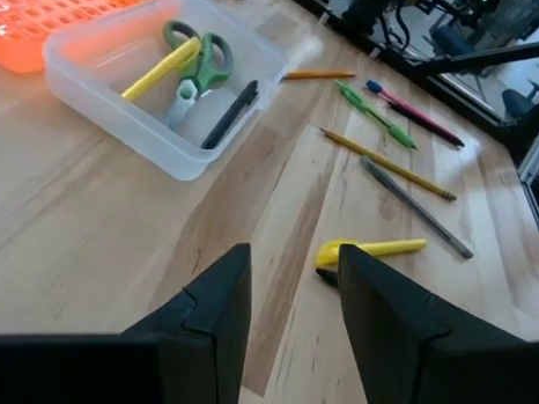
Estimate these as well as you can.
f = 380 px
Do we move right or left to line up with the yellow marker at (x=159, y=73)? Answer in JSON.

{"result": "left"}

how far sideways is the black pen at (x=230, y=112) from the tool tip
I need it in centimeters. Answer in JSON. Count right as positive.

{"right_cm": -4.2}

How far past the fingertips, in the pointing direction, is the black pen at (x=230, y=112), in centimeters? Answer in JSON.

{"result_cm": 24.5}

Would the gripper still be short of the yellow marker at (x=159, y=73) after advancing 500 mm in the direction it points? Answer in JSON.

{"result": false}

